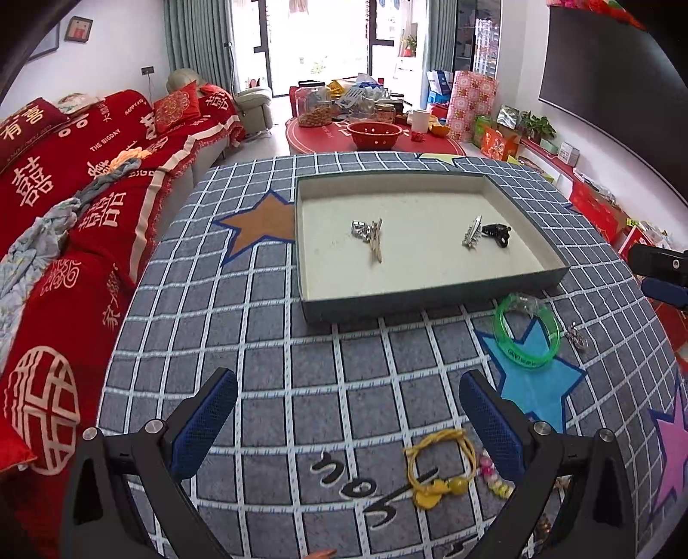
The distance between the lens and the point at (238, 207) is 0.35 m.
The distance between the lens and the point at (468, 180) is 0.35 m.
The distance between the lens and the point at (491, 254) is 0.27 m.
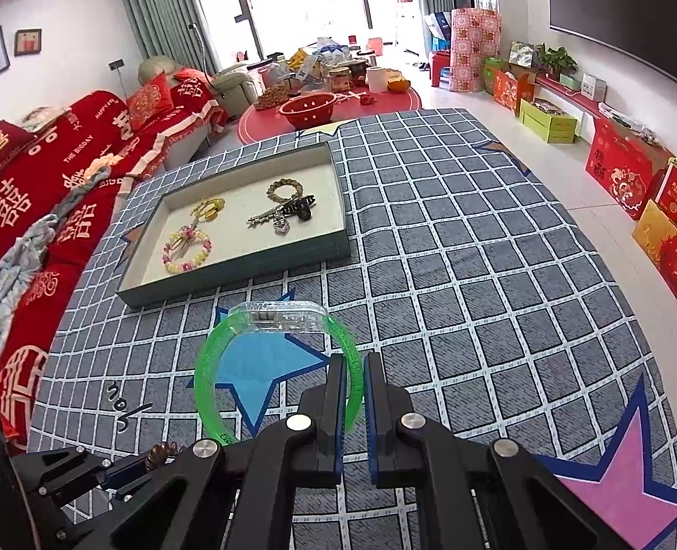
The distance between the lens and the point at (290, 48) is 3.66 m.
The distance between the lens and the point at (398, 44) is 3.50 m.
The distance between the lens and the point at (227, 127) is 2.28 m.
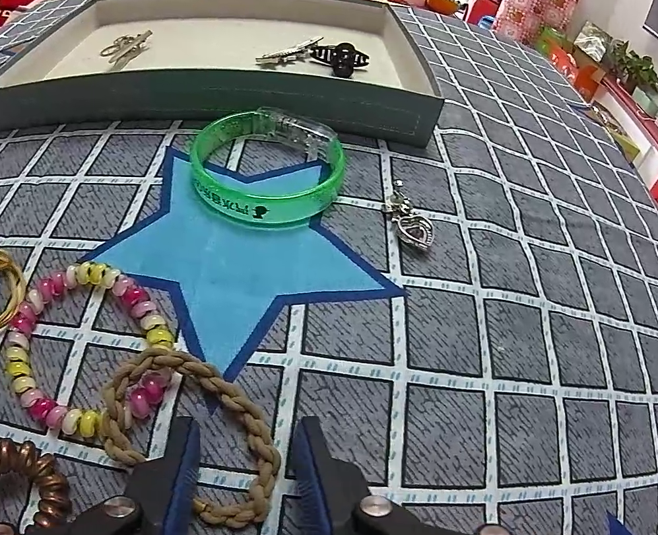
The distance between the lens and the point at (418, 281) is 0.17 m.
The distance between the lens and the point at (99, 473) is 0.10 m.
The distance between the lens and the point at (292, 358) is 0.14 m.
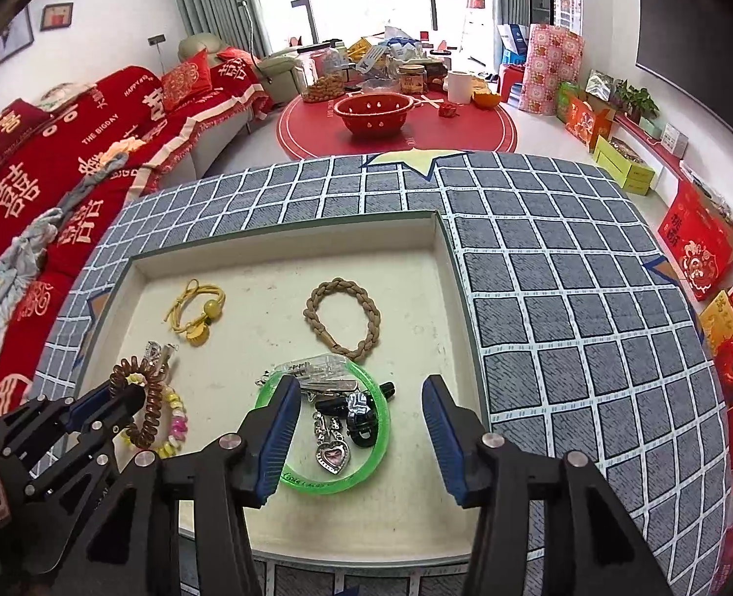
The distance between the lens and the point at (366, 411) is 0.14 m.
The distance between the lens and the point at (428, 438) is 0.15 m.
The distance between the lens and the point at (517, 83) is 1.70 m.
